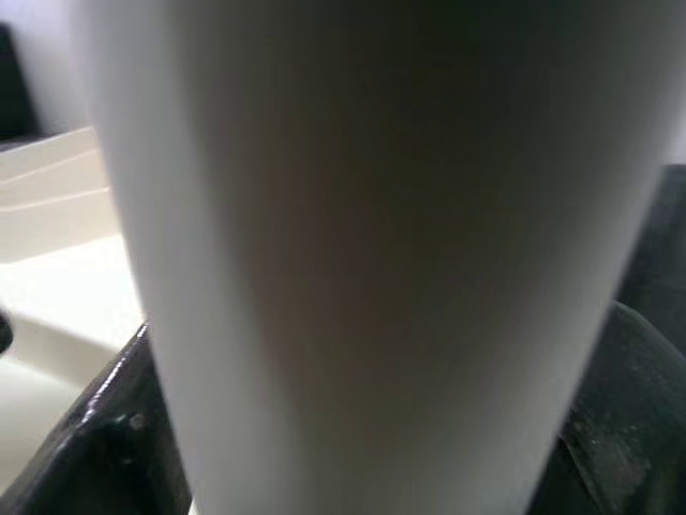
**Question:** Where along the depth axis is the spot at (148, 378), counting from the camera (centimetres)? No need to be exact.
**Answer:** 6 cm

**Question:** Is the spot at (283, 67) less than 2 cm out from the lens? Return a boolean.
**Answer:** false

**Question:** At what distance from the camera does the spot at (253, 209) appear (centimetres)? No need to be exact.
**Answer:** 5 cm

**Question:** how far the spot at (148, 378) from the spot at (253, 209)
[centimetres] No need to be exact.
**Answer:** 3 cm

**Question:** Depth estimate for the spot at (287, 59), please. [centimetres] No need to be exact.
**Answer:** 4 cm

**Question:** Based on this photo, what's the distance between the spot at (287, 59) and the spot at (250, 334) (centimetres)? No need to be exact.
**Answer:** 3 cm

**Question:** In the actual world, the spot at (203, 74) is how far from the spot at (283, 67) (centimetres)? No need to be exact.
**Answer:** 1 cm

